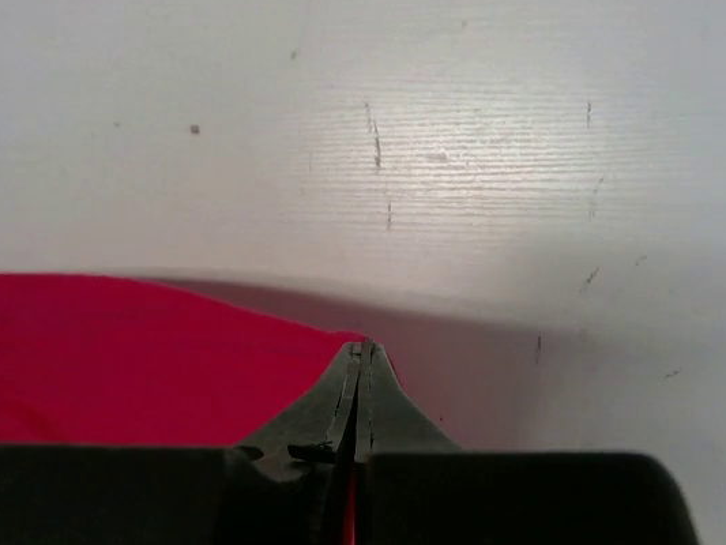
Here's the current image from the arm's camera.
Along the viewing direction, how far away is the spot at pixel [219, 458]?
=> 3.3 centimetres
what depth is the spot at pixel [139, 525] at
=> 3.0 centimetres
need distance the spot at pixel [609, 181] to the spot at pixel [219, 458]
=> 25.6 centimetres
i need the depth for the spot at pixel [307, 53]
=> 29.0 centimetres
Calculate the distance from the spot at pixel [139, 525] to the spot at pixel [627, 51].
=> 27.5 centimetres
